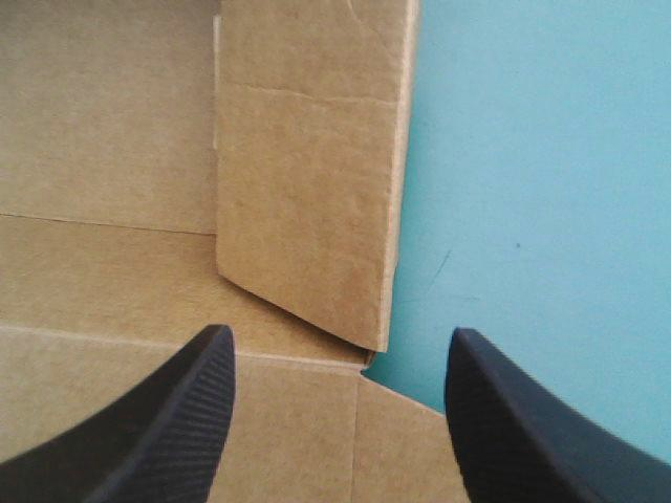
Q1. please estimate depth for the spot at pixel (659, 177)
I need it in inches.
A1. 11.0 in

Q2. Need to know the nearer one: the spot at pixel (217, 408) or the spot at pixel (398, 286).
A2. the spot at pixel (217, 408)

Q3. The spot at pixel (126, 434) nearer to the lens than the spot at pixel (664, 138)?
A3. yes

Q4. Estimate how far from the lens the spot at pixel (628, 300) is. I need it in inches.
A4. 10.2 in

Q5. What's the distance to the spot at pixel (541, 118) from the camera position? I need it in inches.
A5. 11.6 in

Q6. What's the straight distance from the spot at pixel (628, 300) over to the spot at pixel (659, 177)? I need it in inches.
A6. 2.8 in

